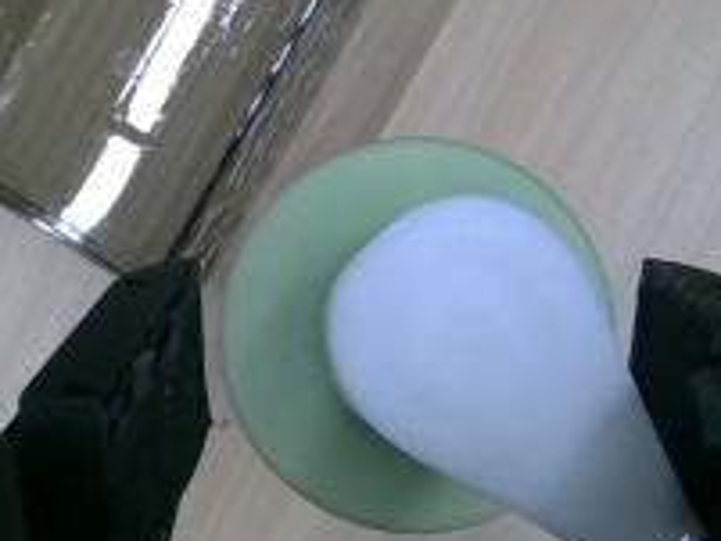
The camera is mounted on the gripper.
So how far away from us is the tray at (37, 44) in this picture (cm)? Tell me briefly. Depth: 34.3cm.
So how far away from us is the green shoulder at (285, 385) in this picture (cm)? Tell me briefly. Depth: 15.4cm.
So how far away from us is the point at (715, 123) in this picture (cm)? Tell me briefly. Depth: 34.2cm.
